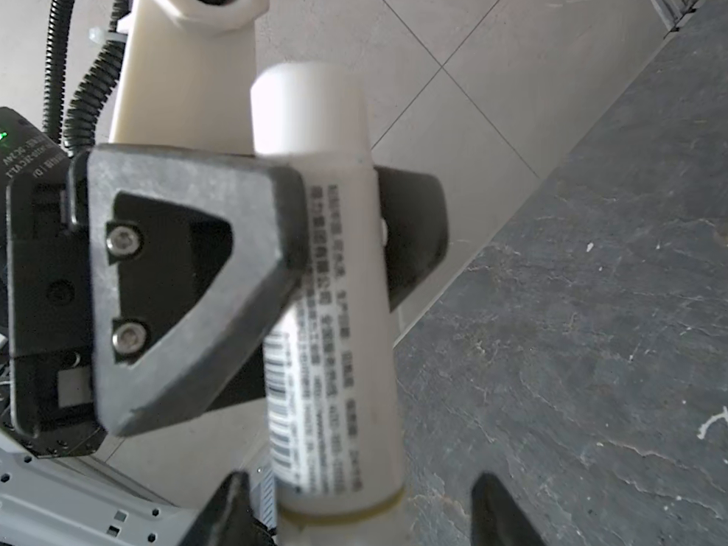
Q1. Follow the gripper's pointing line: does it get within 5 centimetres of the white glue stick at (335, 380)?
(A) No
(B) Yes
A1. (B) Yes

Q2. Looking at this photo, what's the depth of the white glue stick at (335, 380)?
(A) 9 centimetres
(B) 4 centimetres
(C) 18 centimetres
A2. (A) 9 centimetres

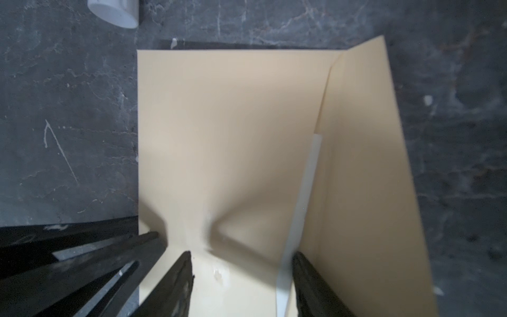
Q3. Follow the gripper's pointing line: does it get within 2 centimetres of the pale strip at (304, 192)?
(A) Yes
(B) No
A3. (B) No

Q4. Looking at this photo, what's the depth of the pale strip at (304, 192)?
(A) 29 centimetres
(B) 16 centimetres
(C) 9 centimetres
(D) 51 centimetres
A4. (C) 9 centimetres

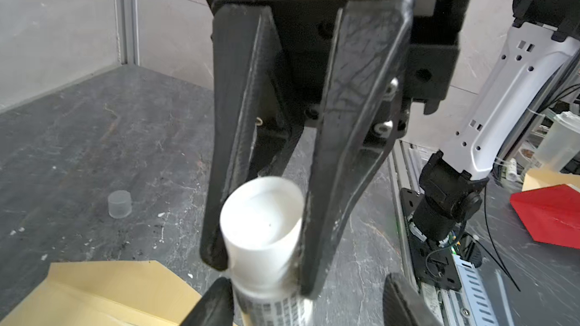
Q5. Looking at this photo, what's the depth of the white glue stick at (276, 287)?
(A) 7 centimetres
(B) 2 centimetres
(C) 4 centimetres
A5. (A) 7 centimetres

